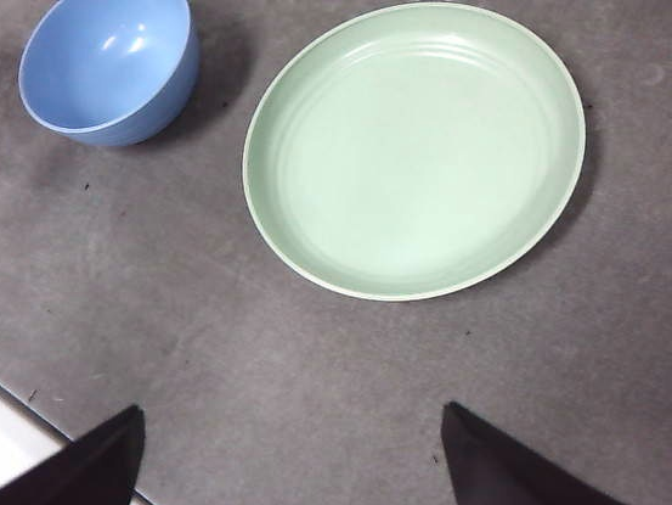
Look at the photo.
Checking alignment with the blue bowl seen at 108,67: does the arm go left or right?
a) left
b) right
a)
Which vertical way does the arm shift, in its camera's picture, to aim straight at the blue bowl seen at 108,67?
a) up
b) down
a)
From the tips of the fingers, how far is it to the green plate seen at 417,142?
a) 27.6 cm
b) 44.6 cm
a)
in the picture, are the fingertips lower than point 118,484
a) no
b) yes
a)
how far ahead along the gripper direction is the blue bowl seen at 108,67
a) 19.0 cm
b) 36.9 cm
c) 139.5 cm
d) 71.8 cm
b)
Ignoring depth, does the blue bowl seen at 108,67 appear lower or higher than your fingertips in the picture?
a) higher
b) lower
a)
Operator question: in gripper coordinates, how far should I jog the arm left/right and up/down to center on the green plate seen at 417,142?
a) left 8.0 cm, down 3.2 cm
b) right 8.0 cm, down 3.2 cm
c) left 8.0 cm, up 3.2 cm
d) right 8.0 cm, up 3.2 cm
d)
